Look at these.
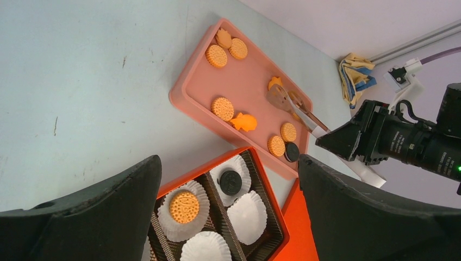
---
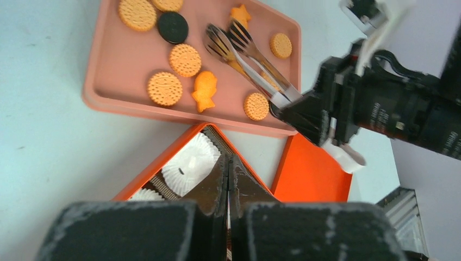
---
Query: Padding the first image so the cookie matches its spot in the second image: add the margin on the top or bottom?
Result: Bottom
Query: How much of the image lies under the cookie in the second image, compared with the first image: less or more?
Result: More
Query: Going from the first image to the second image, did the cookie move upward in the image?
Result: Yes
